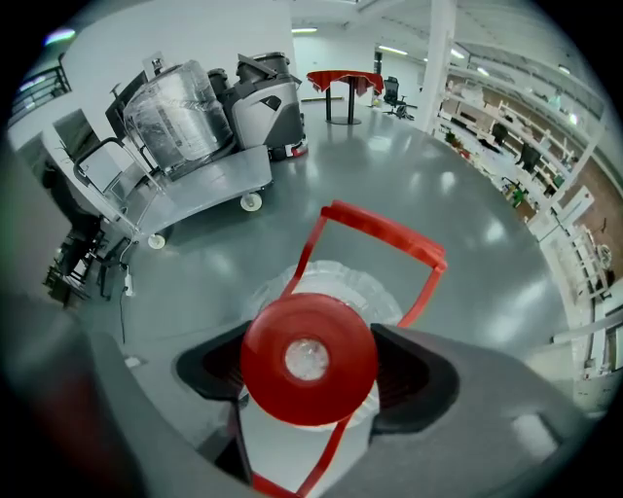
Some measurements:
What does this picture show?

A fisheye view of a large indoor workspace with a grey floor, where a gripper in the foreground holds a round red object with red strips around it.

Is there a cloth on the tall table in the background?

Yes, a red cloth is draped over it.

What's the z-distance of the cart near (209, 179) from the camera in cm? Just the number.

79.8

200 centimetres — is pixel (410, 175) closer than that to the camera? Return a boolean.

true

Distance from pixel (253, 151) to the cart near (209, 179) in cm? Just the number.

39.8

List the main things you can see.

A gripper, a round red object, a platform cart, a plastic-wrapped item, a grey and black machine, a tall table, chairs and cluttered shelves or benches.

